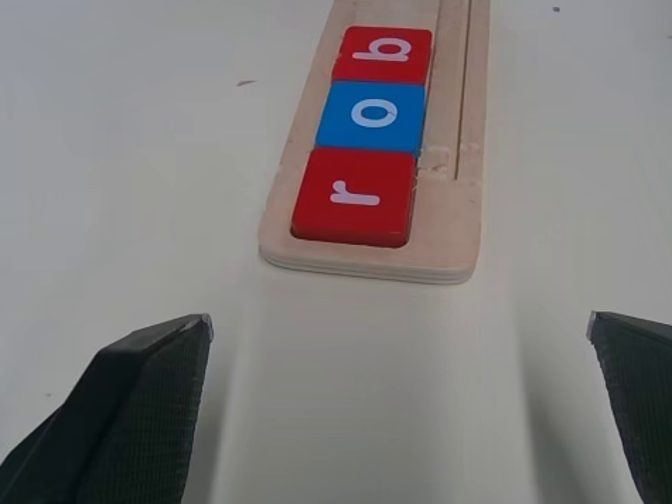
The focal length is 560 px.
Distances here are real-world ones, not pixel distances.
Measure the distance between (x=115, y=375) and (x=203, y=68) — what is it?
16.4cm

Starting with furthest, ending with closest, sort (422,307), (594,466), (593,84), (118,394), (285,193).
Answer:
(593,84)
(285,193)
(422,307)
(594,466)
(118,394)

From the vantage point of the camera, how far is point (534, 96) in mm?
188

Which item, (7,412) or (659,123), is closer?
(7,412)

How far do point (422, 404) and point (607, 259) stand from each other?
6.5cm

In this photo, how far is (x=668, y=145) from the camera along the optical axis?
17.1cm

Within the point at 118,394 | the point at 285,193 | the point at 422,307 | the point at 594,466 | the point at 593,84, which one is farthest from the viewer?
the point at 593,84

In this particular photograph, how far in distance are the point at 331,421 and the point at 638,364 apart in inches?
2.57

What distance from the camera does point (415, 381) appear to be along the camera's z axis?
0.13 m

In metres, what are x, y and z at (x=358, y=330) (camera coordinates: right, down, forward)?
(0.006, 0.019, 0.138)

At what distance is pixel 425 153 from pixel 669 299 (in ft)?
0.25

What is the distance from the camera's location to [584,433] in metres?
0.12

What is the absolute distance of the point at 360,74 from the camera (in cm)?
18.4

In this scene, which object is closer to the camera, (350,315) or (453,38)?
(350,315)

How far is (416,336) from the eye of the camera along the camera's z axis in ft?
0.45

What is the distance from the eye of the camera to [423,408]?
124 mm

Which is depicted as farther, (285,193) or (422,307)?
(285,193)

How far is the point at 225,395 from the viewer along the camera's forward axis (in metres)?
0.13

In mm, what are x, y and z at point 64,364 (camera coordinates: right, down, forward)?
(-67, 28, 139)

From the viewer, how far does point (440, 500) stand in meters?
0.11

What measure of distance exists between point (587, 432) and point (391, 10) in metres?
0.17

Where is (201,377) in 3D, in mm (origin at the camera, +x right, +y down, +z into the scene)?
(-24, 23, 101)

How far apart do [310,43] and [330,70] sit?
2.6 centimetres
